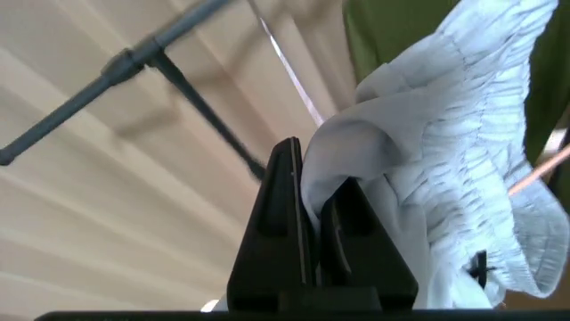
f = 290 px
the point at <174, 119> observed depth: 722 millimeters
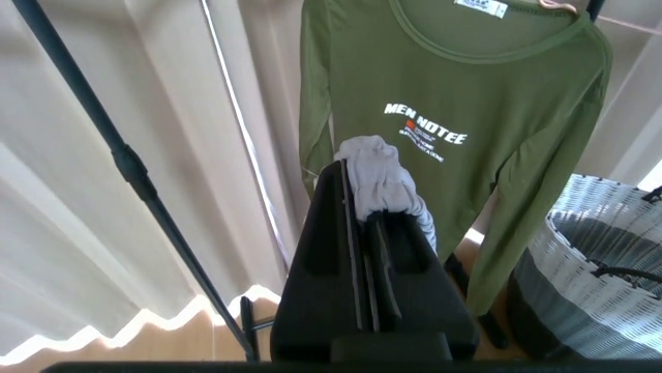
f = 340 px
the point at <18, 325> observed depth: 1078 millimeters
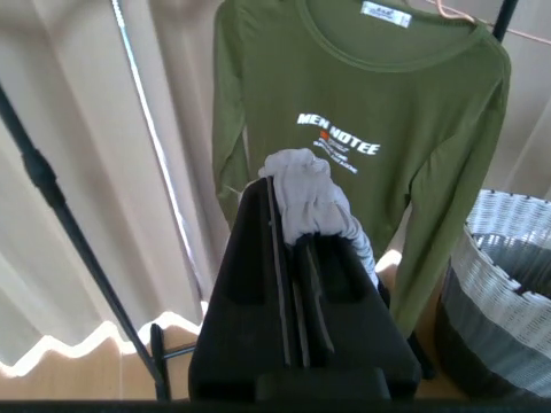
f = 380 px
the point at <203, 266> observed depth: 1053 millimeters
